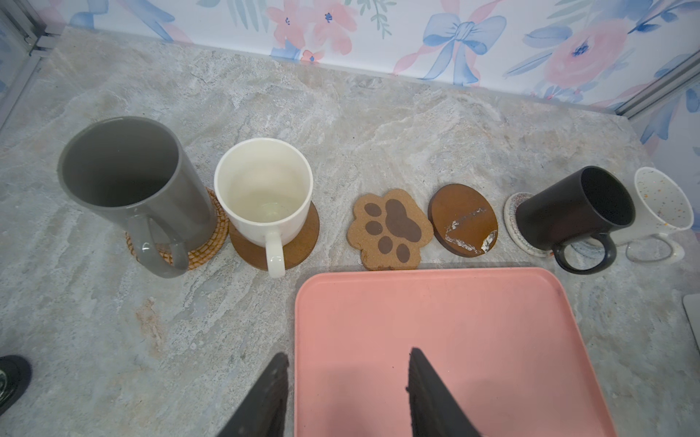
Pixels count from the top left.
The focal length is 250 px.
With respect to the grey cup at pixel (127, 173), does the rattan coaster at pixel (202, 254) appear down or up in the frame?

down

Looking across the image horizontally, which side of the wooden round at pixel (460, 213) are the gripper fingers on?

left

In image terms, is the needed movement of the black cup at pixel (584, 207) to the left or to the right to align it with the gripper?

left

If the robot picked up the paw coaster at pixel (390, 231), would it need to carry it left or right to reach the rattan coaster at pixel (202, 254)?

left

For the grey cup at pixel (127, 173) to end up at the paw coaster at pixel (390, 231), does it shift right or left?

right

